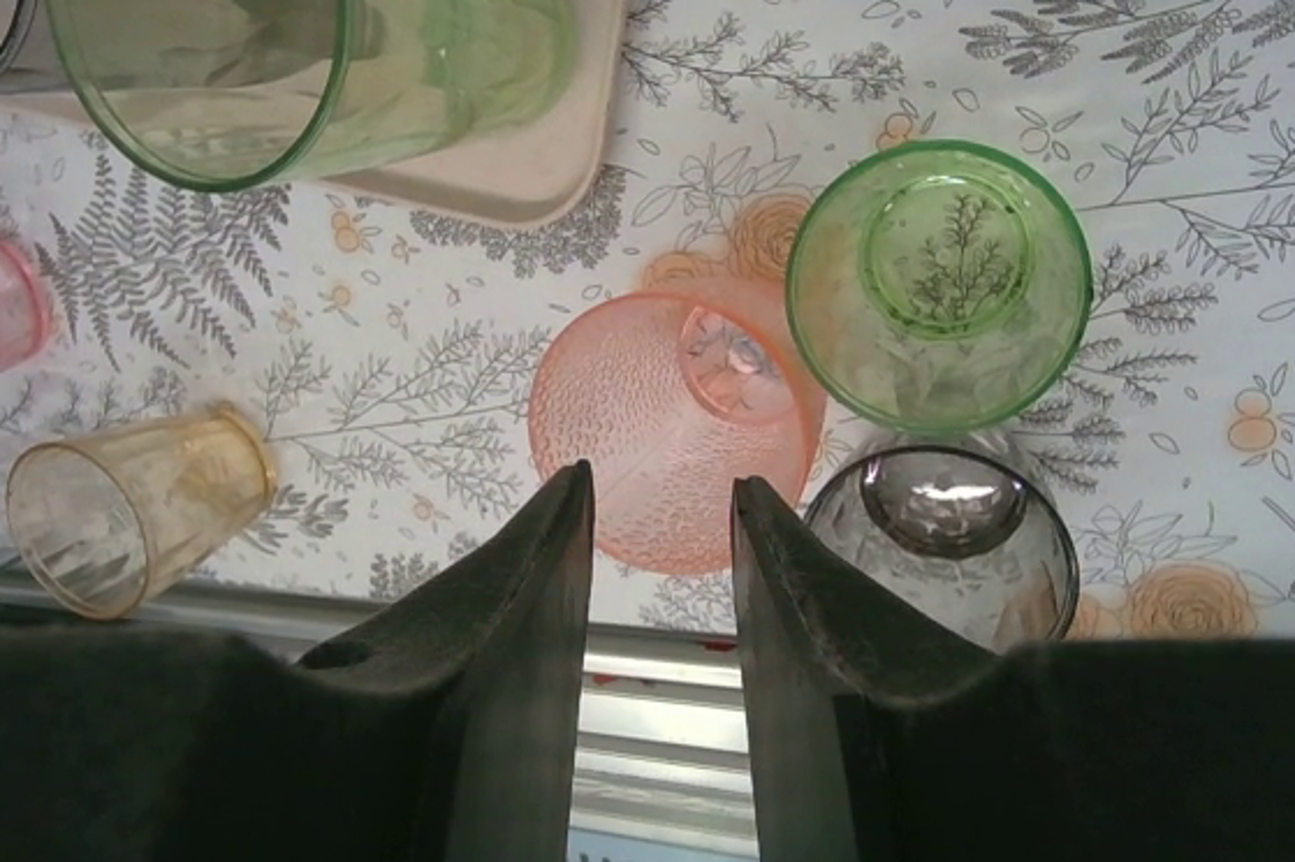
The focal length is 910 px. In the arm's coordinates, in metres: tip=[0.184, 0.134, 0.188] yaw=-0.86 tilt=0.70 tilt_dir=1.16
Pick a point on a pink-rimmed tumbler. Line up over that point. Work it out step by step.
Pink-rimmed tumbler: pixel (628, 369)
Going straight down, the gripper lands at: (798, 361)
Gap right in the picture ≈ -0.040 m
Gap up in the picture ≈ -0.001 m
Picture right, in the arm's axes = (cos(yaw), sin(yaw)) = (cos(-0.86), sin(-0.86)) = (0.652, -0.758)
Picture up, in the arm's axes = (-sin(yaw), cos(yaw)) = (0.758, 0.652)
Move = gap right × picture right + gap up × picture up = -0.040 × (0.652, -0.758) + (-0.001) × (0.758, 0.652) = (-0.027, 0.030) m
Goal = tip + move = (0.184, 0.134) + (-0.027, 0.030) = (0.157, 0.164) m
Length of the move = √((-0.027)² + 0.030²) = 0.040 m
Lined up before the move (within 0.02 m)? 0.040 ≥ 0.02, so no
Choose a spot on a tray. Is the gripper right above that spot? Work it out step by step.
Tray: pixel (520, 177)
Going straight down, the gripper lands at: (798, 361)
Gap right in the picture ≈ -0.121 m
Gap up in the picture ≈ 0.043 m
Picture right, in the arm's axes = (cos(yaw), sin(yaw)) = (cos(-0.86), sin(-0.86)) = (0.652, -0.758)
Picture up, in the arm's axes = (-sin(yaw), cos(yaw)) = (0.758, 0.652)
Move = gap right × picture right + gap up × picture up = -0.121 × (0.652, -0.758) + 0.043 × (0.758, 0.652) = (-0.046, 0.120) m
Goal = tip + move = (0.184, 0.134) + (-0.046, 0.120) = (0.138, 0.254) m
Length of the move = √((-0.046)² + 0.120²) = 0.129 m
Lined up (within 0.02 m)? 0.129 ≥ 0.02, so no
